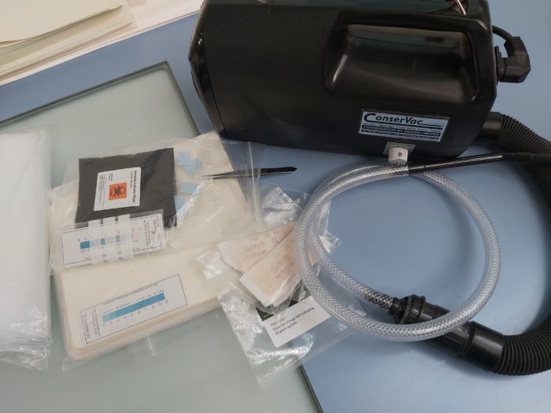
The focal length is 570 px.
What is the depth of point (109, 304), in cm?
64.1
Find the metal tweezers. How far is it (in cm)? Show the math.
Pixel: (253, 172)
Opposite edges: (205, 176), (296, 168)
Span in the image = sqrt((296 - 205)**2 + (176 - 168)**2) = 91 px
Physical span ~ 11.5 cm
Distance = focal length * physical span / span in the image = 570 * 11.5 / 91 = 72.0 cm
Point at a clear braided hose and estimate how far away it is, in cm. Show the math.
Pixel: (371, 295)
Opposite edges: (295, 232), (493, 289)
Span in the image = sqrt((493 - 295)**2 + (289 - 232)**2) = 206 px
Physical span ~ 23.1 cm
Distance = focal length * physical span / span in the image = 570 * 23.1 / 206 = 63.9 cm
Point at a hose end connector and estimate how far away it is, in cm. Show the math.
Pixel: (456, 338)
Opposite edges: (393, 300), (501, 357)
Span in the image = sqrt((501 - 393)**2 + (357 - 300)**2) = 122 px
Physical span ~ 12.9 cm
Distance = focal length * physical span / span in the image = 570 * 12.9 / 122 = 60.3 cm
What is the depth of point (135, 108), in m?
0.790
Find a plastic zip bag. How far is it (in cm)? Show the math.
Pixel: (289, 316)
Opposite edges: (260, 186), (287, 371)
Span in the image = sqrt((287 - 260)**2 + (371 - 186)**2) = 187 px
Physical span ~ 21.2 cm
Distance = focal length * physical span / span in the image = 570 * 21.2 / 187 = 64.6 cm
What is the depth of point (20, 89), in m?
0.820
